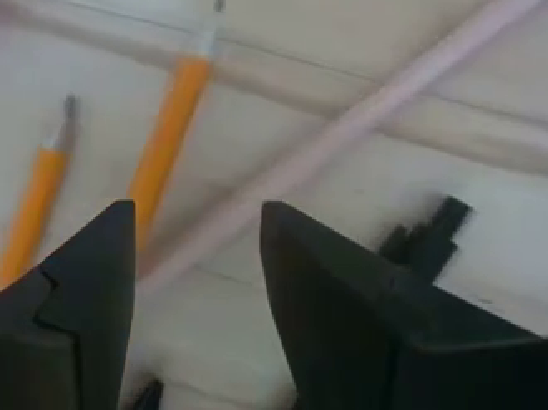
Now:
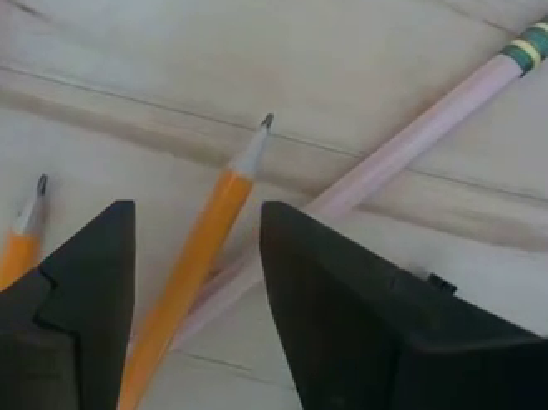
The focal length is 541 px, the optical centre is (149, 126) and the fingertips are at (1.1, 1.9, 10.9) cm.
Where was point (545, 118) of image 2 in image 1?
out of view
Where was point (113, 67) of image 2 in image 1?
out of view
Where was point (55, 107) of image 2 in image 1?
[83, 30]
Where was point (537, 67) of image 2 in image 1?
out of view
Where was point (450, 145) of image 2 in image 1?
[470, 69]
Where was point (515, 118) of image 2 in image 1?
[538, 44]
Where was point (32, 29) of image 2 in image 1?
out of view
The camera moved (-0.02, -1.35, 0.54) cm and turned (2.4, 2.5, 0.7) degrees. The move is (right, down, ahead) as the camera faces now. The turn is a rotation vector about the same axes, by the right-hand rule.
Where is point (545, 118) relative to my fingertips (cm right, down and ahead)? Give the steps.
In image 1: out of view, so can't triangulate
Estimated depth ≈ 12.9 cm
Right of the camera ≈ 9.6 cm
Down from the camera ≈ -0.2 cm
From the fingertips = (right, down, depth) - fingertips = (9.6, -0.2, 12.9) - (1.1, 1.9, 10.9) = (8.5, -2.1, 2.0) cm
Between the fingers? no
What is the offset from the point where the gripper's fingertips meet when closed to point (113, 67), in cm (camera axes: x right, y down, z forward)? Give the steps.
In image 1: out of view, so can't triangulate
Estimated depth ≈ 13.1 cm
Right of the camera = (x - centre x) · depth / focal length = (113 - 149) · 13.1 / 541 = -0.9 cm
Down from the camera = (y - centre y) · depth / focal length = (67 - 126) · 13.1 / 541 = -1.4 cm
From the fingertips = (right, down, depth) - fingertips = (-0.9, -1.4, 13.1) - (1.1, 1.9, 10.9) = (-2.0, -3.3, 2.2) cm
Between the fingers? no
